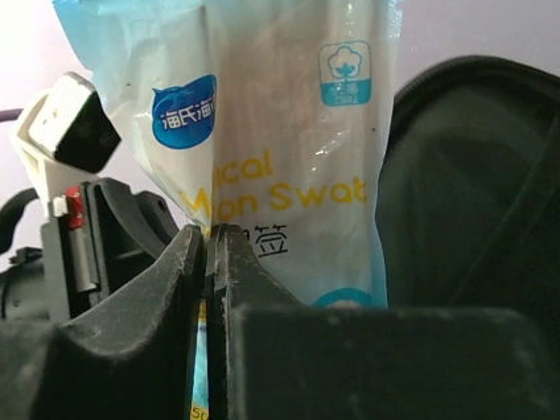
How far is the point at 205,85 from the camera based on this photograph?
0.414ft

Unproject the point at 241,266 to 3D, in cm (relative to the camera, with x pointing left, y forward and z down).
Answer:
(0.8, 10.5, 1.1)

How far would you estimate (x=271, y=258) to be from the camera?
155 millimetres

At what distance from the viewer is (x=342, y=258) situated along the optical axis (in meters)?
0.161

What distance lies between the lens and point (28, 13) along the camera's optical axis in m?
0.444

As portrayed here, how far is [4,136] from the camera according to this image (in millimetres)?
447

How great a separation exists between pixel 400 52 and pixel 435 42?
38 mm

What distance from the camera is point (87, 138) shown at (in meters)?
0.257

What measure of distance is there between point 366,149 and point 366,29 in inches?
1.28

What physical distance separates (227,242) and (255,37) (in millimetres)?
52

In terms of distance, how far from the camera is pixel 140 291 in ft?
0.299

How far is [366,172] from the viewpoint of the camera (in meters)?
0.150

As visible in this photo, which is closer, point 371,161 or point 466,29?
point 371,161

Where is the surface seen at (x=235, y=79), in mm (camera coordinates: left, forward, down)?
(11, 132, -33)

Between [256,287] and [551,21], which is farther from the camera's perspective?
[551,21]

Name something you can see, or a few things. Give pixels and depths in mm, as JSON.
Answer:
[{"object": "blue cotton-swab packet", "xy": [248, 78], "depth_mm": 133}]

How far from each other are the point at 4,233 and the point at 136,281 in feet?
0.654
